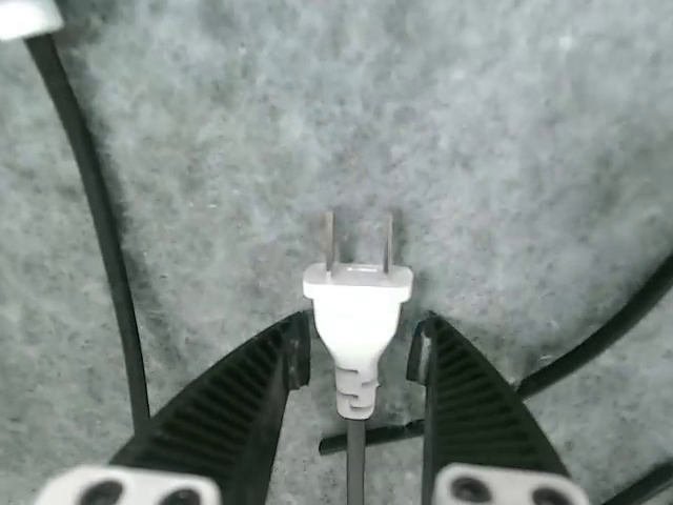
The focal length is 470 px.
### The spot at (52,258) and the spot at (559,18): which of them is farther from the lens?
spot at (52,258)

### The spot at (609,478) and the spot at (494,192): which of them is farther from the lens?
spot at (609,478)

### The spot at (1,161) and the spot at (12,372): which of them is farther from the lens?
spot at (12,372)

### Estimate, in the real 3D scene, the distance from the spot at (609,478) to the spot at (1,161). [centimeters] No need to be exact.
19

### Estimate depth: the spot at (293,330). [centimeters] No need to be exact.
11

